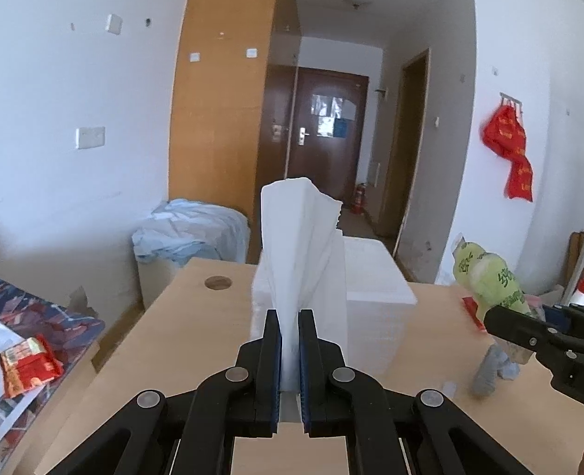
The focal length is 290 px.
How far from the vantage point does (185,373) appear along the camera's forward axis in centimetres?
34.0

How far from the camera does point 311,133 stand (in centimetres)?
390.6

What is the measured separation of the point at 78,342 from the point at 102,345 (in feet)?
3.419

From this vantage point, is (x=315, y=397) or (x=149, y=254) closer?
(x=315, y=397)

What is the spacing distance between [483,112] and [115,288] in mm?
2314

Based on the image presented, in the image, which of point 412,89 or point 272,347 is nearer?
point 272,347

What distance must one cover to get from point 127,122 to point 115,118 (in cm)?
10.9

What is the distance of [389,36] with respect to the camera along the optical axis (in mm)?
2826

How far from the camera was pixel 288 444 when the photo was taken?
260mm

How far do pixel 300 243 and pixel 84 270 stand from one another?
1.242 m

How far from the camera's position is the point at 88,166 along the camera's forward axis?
0.937m

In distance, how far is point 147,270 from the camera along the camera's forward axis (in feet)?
4.501

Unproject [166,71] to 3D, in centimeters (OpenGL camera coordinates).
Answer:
(-73.7, 99.1, -137.5)

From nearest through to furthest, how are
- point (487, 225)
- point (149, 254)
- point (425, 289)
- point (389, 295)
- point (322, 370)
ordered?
point (322, 370)
point (389, 295)
point (425, 289)
point (149, 254)
point (487, 225)

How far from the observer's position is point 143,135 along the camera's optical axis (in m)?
1.323

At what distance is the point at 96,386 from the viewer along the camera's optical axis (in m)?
0.275

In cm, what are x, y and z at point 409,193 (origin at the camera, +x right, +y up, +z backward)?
(103.4, 39.0, -234.8)

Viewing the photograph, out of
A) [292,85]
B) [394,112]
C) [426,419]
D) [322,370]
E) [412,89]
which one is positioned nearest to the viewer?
[426,419]

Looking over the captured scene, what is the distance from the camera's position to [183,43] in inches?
55.17

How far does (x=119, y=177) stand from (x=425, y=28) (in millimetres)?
2735

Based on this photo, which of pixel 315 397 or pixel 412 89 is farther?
pixel 412 89

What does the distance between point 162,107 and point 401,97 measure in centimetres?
235.4

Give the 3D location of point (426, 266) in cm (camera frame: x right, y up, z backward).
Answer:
(97.8, -20.9, -192.1)
